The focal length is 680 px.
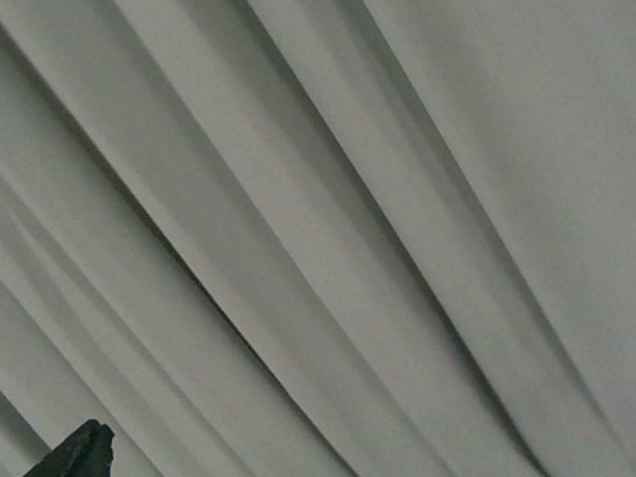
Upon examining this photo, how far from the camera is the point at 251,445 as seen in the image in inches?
25.83

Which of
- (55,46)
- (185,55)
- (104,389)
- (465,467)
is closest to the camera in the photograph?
(185,55)

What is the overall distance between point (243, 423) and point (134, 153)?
279 millimetres

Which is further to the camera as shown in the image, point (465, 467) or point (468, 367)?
point (465, 467)

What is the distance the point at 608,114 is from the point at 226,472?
0.502 m

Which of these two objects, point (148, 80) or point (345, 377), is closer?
point (148, 80)

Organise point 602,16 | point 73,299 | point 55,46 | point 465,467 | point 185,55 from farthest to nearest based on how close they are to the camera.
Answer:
1. point 73,299
2. point 465,467
3. point 55,46
4. point 185,55
5. point 602,16

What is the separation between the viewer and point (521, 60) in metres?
0.419

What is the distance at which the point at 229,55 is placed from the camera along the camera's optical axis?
1.554ft

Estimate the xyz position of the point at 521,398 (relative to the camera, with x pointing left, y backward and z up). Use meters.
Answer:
(-0.160, -0.530, -0.126)

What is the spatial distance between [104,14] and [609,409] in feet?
1.570

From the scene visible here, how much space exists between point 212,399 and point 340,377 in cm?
14.0

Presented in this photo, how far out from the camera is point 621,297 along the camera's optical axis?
1.528 feet

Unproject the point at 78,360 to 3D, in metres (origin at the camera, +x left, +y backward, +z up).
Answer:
(0.247, -0.686, -0.126)

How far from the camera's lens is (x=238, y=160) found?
510mm

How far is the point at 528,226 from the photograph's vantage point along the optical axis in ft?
1.512

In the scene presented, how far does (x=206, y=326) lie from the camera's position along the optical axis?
61.3cm

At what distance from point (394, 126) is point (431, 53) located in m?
0.056

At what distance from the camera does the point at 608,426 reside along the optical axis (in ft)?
1.719

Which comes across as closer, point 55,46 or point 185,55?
point 185,55

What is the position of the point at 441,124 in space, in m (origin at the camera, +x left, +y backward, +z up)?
(-0.081, -0.449, 0.074)

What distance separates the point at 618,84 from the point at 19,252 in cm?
53.5

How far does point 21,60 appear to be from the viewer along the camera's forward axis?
55.0cm
